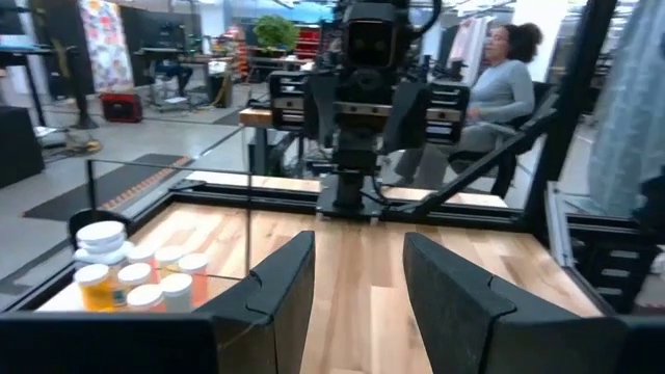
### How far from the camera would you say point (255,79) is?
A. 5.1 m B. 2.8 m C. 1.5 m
A

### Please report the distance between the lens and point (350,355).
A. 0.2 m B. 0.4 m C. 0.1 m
B

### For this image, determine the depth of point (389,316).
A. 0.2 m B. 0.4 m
B

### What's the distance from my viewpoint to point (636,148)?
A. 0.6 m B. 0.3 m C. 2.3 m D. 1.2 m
C

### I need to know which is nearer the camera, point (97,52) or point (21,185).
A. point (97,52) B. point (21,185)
B

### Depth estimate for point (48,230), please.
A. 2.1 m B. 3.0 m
A

